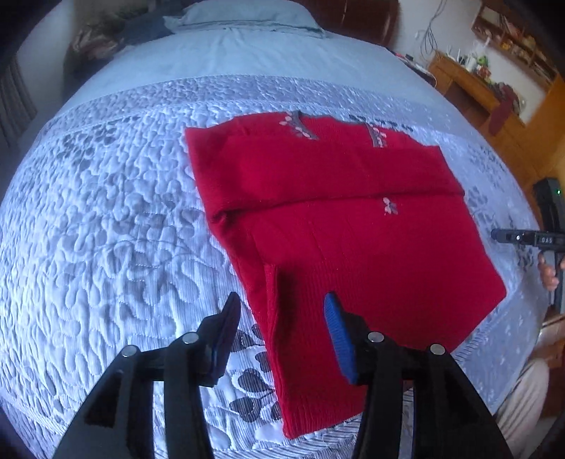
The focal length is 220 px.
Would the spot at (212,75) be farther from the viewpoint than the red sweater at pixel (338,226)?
Yep.

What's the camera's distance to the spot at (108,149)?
About 0.213m.

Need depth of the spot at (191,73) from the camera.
About 0.323m.

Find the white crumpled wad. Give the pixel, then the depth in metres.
Not visible.

